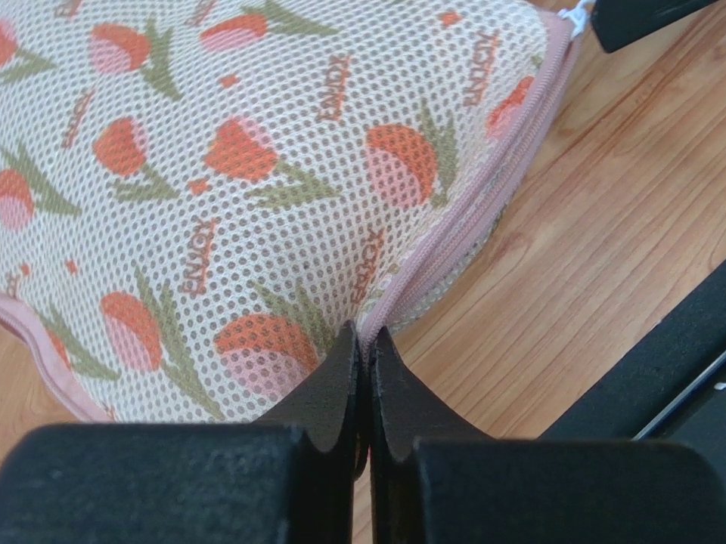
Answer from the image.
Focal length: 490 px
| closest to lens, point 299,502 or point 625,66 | Point 299,502 |
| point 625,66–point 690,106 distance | 1 inch |
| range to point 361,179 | 6 inches |
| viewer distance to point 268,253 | 6 inches |
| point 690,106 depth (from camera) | 7 inches |
